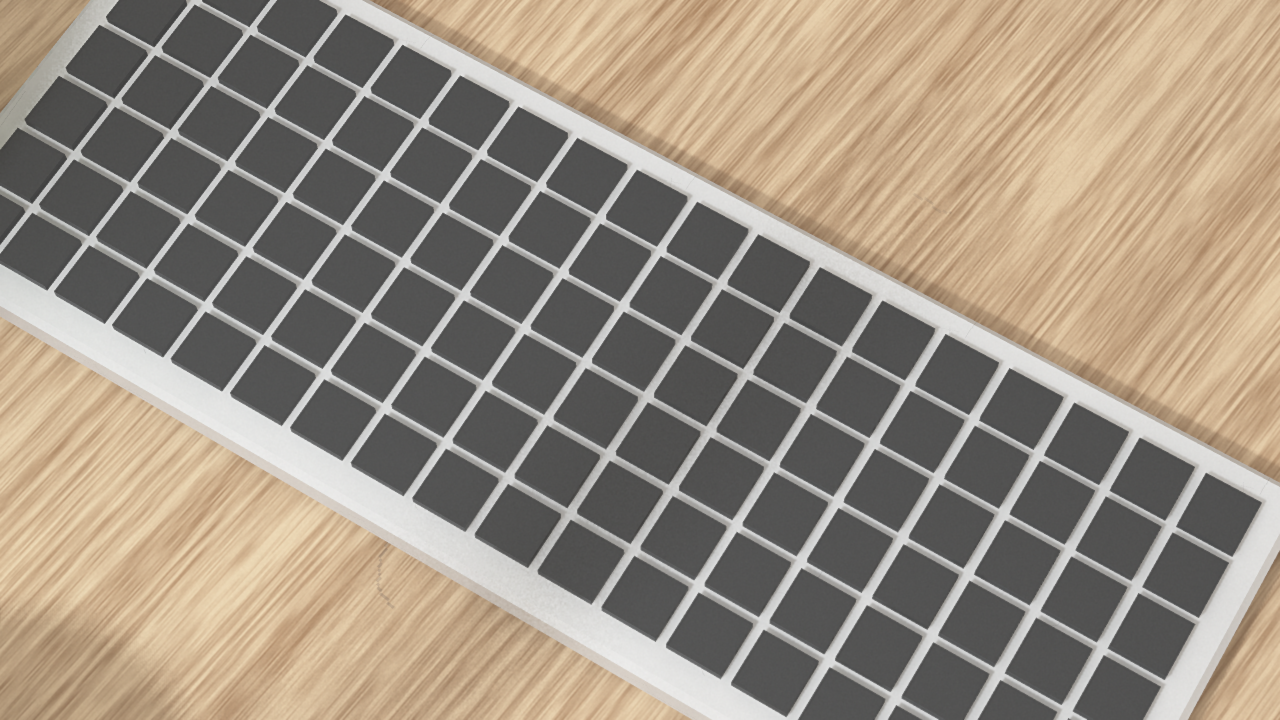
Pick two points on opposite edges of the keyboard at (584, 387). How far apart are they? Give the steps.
Physical span ≈ 35.7 cm
Opposite edges: (20, 89), (1192, 710)
Apparent span = √((1192 - 20)² + (710 - 89)²) = 1326 px
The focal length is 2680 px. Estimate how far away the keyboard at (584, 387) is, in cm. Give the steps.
Distance from the camera = focal length × physical span / apparent span = 2680 × 35.7 / 1326 = 72.2 cm
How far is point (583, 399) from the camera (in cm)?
69.9
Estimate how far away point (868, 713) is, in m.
0.66
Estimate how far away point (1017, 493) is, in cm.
69.0
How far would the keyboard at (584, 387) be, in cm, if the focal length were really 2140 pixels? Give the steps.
Distance from the camera = focal length × physical span / apparent span = 2140 × 35.7 / 1326 = 57.6 cm
